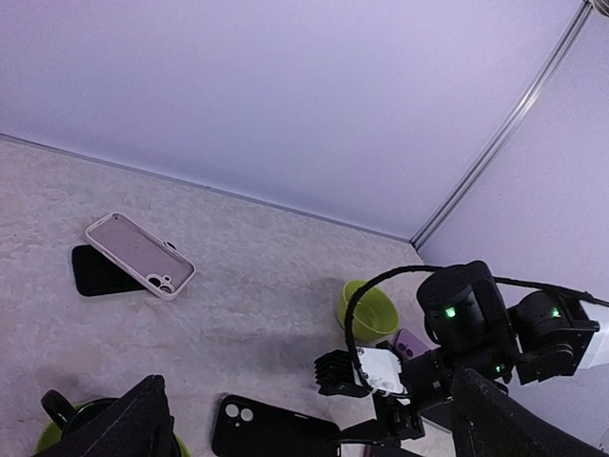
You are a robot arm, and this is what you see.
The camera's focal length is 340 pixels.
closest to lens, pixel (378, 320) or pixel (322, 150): Pixel (378, 320)
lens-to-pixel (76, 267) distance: 344 mm
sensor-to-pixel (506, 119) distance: 788 mm
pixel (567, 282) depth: 609 mm
